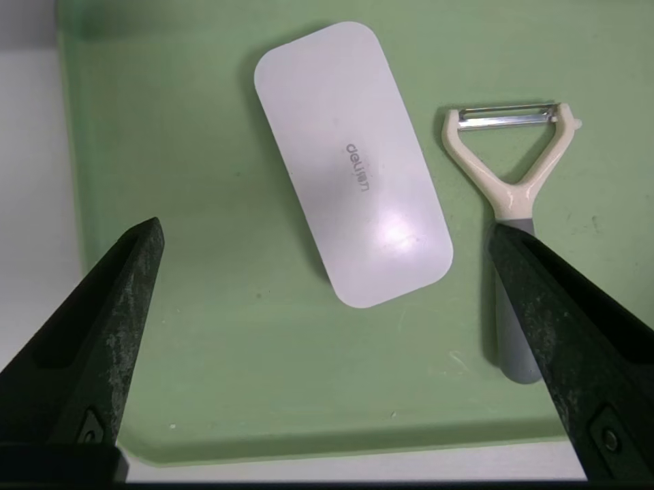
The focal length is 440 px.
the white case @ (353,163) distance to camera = 8 inches.
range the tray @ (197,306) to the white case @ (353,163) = 4 inches.
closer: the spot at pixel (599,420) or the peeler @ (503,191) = The spot at pixel (599,420).
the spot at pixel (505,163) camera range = 9 inches.
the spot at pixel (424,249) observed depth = 8 inches.
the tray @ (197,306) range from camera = 9 inches.
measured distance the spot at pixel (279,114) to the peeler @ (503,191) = 5 inches.
